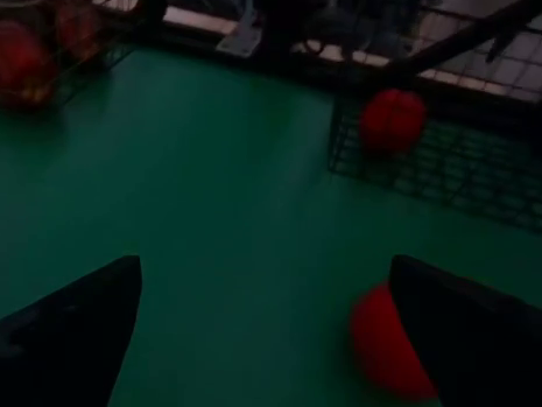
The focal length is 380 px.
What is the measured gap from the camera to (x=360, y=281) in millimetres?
299

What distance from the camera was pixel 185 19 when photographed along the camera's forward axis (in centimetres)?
57.9

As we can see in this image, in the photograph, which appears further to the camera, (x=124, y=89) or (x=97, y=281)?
(x=124, y=89)

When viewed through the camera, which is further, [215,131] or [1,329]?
[215,131]

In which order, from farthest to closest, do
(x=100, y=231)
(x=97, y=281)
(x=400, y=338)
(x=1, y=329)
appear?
(x=100, y=231) > (x=400, y=338) > (x=97, y=281) > (x=1, y=329)

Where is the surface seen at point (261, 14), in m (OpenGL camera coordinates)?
(-0.014, 0.253, -0.507)

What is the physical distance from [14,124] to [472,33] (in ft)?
1.705

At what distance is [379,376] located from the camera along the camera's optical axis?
21.4 cm

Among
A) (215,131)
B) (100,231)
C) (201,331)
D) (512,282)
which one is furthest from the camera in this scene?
(215,131)

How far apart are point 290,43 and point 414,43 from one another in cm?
17.1

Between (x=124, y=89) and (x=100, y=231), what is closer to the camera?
(x=100, y=231)

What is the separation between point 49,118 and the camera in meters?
0.375

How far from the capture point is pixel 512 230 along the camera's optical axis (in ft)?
1.258

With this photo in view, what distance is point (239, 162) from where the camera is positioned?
1.253ft

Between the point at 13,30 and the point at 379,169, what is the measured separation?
1.296ft

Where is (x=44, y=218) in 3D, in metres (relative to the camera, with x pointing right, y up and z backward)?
(-0.179, -0.012, -0.281)

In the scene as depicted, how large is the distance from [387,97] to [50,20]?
0.375m

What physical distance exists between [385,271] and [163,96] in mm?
321

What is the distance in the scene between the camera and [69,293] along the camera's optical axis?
75mm

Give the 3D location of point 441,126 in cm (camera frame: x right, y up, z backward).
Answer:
(22.2, 10.1, -51.8)

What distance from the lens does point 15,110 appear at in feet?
1.224

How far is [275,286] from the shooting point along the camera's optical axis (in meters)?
0.280

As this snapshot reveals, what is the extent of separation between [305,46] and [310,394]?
45.0 centimetres
